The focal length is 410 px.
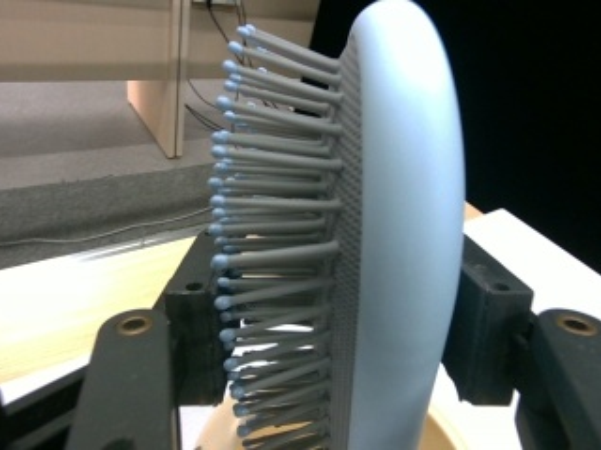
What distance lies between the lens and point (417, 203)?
0.06 meters

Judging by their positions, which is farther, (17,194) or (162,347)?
(17,194)

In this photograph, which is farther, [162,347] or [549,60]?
[549,60]

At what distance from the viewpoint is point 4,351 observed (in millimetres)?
254

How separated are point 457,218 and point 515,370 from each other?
33 millimetres

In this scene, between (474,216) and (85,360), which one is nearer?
(85,360)

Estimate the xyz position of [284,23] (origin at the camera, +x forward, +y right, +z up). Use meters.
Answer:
(1.552, -0.061, 0.770)

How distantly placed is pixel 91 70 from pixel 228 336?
1.52 m

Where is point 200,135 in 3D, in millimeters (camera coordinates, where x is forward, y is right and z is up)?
(1848, -457, 405)

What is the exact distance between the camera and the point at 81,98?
1906 millimetres

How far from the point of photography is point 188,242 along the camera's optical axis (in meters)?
0.37

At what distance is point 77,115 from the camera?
1.78 m

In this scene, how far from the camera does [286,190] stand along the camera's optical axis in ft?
0.28

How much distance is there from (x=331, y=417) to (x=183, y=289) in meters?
0.04

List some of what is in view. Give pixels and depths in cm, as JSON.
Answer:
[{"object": "brush", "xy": [404, 188], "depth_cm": 6.4}]

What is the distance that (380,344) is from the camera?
6.9cm

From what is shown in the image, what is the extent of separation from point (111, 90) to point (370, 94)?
2.28 meters

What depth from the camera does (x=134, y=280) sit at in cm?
32.1
